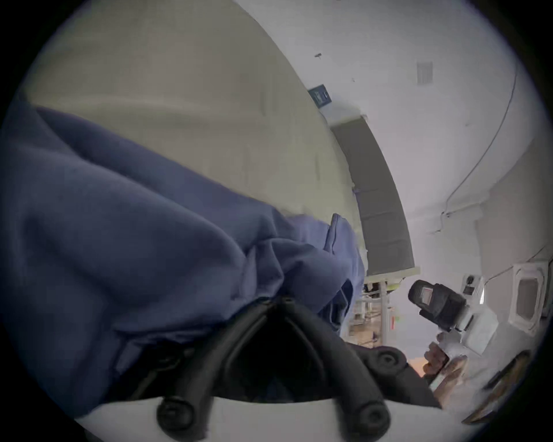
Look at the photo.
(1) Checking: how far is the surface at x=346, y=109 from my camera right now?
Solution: From the viewpoint of this photo, the surface at x=346, y=109 is 1031 millimetres away.
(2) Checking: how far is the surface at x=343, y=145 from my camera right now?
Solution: From the viewpoint of this photo, the surface at x=343, y=145 is 1027 millimetres away.
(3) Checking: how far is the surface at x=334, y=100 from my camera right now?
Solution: From the viewpoint of this photo, the surface at x=334, y=100 is 961 millimetres away.
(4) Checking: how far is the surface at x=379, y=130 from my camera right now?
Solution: From the viewpoint of this photo, the surface at x=379, y=130 is 1197 millimetres away.
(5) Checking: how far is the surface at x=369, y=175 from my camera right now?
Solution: From the viewpoint of this photo, the surface at x=369, y=175 is 891 millimetres away.
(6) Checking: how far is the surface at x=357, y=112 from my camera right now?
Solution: From the viewpoint of this photo, the surface at x=357, y=112 is 1043 millimetres away.
